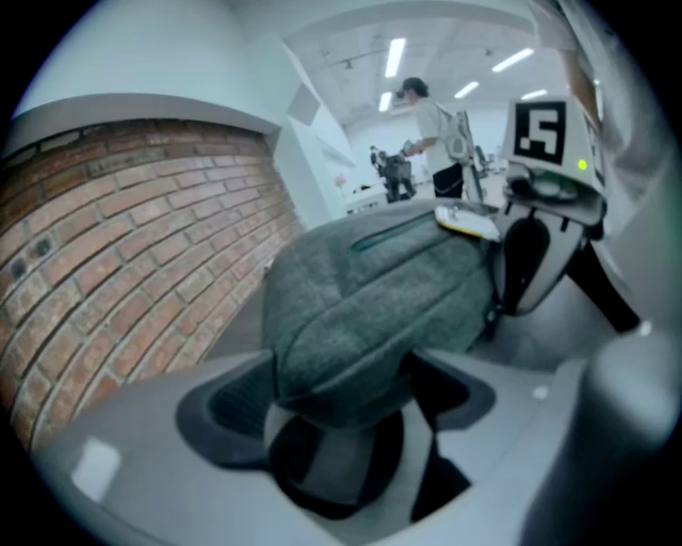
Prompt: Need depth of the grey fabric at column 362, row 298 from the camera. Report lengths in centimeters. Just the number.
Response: 9.7

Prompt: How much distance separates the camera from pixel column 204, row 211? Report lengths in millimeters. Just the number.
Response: 398

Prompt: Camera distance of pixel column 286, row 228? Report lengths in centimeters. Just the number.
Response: 81.9

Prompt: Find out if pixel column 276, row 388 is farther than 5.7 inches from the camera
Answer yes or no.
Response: no

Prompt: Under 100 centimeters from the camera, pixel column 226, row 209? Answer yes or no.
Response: yes

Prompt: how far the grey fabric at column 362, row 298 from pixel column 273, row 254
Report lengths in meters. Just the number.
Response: 0.679

